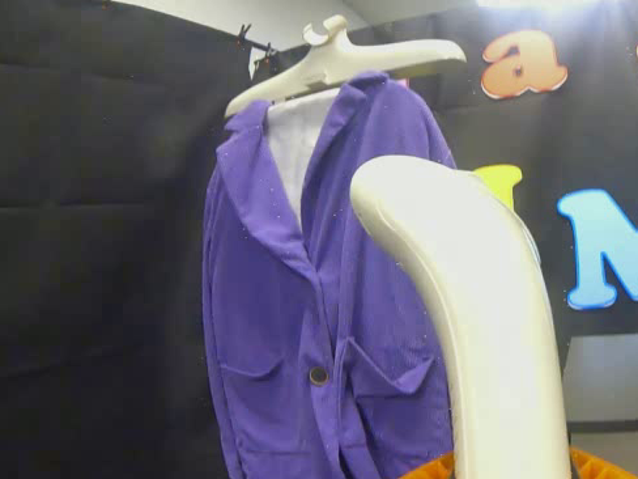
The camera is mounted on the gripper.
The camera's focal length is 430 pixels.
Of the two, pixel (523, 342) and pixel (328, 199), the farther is pixel (328, 199).
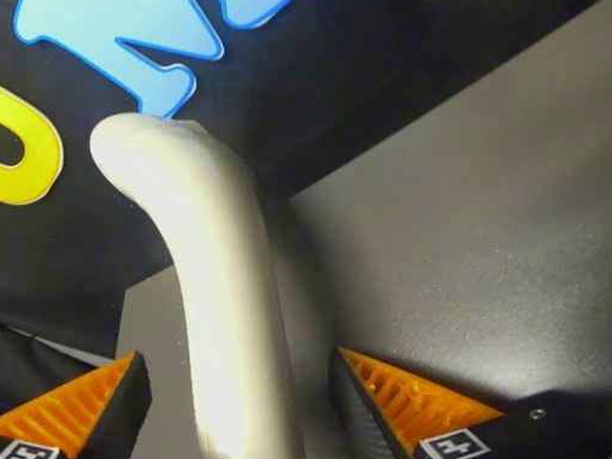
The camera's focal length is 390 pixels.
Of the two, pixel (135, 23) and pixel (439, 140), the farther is pixel (135, 23).
